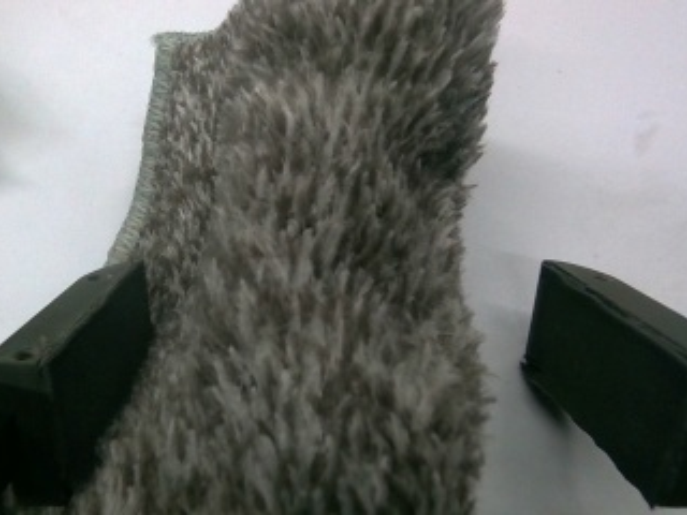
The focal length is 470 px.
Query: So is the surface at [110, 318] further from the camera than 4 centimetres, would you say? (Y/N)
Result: Y.
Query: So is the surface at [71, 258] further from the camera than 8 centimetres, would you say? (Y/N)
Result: Y.
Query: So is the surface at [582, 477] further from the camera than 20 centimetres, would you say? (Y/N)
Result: N.
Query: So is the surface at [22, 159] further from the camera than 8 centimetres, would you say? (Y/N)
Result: Y.
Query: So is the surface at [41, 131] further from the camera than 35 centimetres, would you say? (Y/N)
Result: N.
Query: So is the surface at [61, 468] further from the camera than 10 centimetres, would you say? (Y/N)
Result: N.
